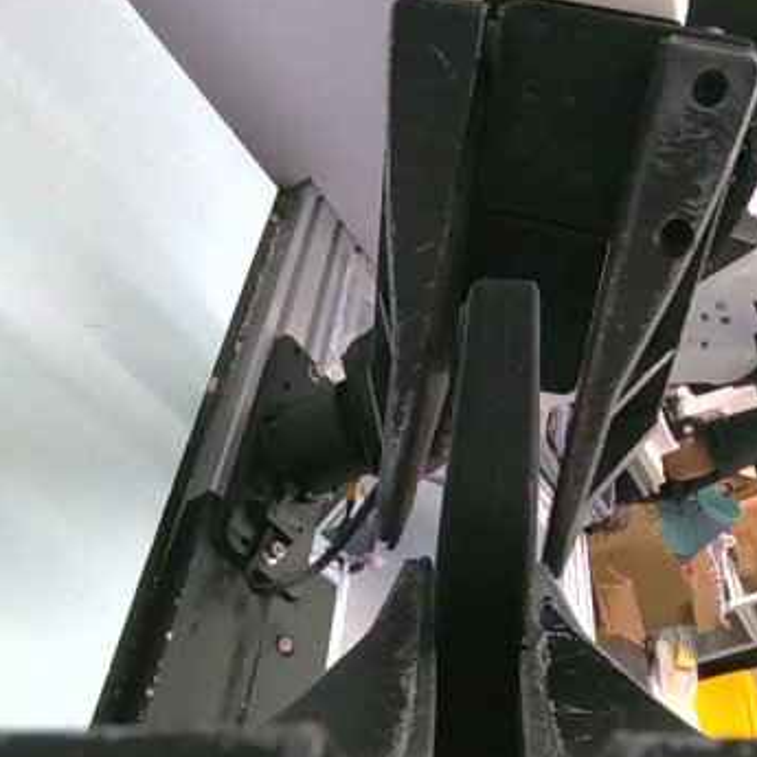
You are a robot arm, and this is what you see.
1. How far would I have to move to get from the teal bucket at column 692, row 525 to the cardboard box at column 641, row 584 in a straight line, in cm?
around 37.4 centimeters
